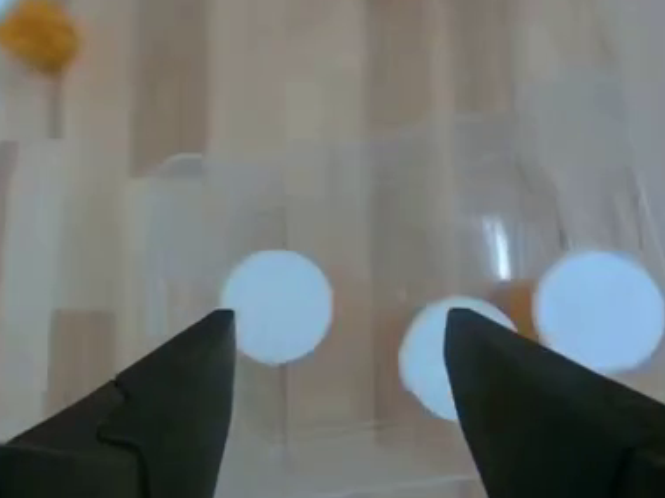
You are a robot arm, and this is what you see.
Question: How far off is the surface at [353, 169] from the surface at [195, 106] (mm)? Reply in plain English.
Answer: Roughly 97 mm.

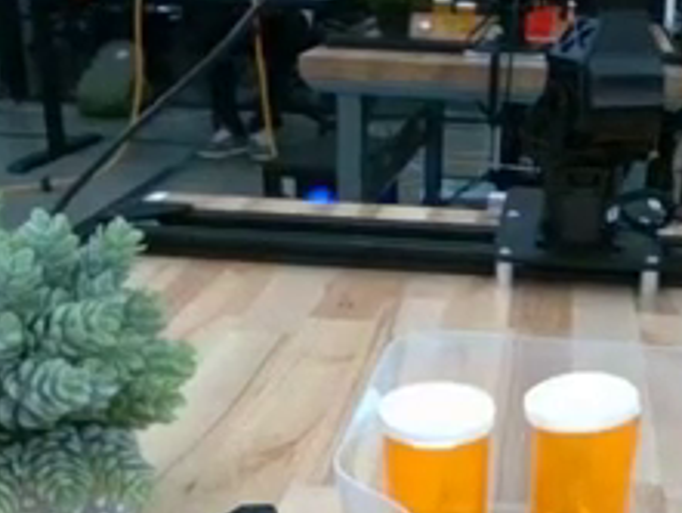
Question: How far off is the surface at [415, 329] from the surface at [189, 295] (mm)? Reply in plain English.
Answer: Roughly 178 mm.

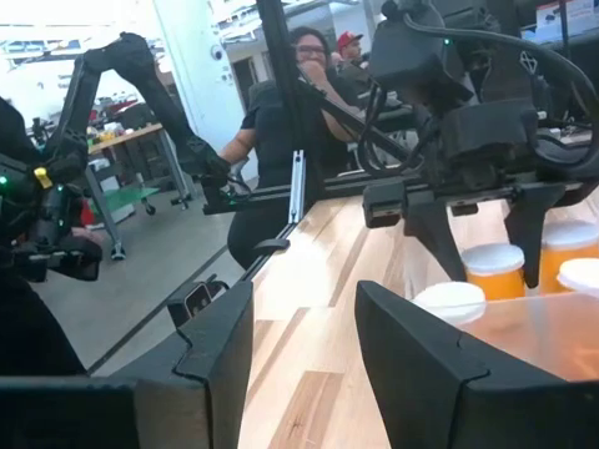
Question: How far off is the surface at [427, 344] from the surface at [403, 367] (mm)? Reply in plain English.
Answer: Roughly 10 mm.

